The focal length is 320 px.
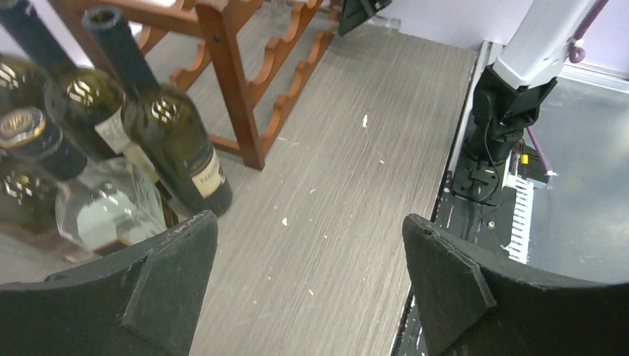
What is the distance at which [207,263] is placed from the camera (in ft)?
0.445

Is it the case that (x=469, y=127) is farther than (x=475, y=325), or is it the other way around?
(x=469, y=127)

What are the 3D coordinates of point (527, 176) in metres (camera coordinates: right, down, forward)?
(0.338, -0.006, 0.504)

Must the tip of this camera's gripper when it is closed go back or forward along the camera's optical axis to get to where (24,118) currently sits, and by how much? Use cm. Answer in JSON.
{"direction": "forward", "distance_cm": 5.0}

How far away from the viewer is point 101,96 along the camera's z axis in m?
0.333

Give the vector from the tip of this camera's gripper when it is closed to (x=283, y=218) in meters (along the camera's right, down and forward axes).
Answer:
(-0.042, 0.038, 0.319)

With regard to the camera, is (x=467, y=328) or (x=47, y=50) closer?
(x=467, y=328)

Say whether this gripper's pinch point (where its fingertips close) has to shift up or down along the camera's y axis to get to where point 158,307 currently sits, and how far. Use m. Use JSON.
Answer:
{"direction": "down", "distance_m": 0.020}

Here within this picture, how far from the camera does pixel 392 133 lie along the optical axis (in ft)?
1.816

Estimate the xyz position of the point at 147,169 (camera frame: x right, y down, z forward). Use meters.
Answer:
(-0.201, -0.013, 0.385)

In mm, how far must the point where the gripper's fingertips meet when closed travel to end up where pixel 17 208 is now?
277

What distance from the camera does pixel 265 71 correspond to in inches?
17.16

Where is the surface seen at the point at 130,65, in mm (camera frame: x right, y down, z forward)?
(-154, -96, 266)

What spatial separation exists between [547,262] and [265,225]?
388 mm

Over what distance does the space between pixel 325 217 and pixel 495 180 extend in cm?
26.8

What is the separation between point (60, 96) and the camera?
0.310 metres

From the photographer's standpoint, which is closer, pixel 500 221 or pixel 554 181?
pixel 500 221

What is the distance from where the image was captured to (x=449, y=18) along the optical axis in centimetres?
67.1

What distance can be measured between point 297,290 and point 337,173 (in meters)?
0.191

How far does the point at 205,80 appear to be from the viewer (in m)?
0.624

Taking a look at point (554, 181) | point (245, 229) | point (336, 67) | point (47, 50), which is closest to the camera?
point (47, 50)

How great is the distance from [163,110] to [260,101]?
0.299 meters

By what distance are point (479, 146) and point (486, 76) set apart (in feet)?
0.361

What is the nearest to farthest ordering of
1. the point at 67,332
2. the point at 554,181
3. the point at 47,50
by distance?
the point at 67,332
the point at 47,50
the point at 554,181

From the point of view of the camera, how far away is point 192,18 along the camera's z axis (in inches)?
12.72

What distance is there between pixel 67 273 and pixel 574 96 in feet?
2.551

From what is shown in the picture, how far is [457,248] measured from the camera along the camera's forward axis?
9.6 centimetres
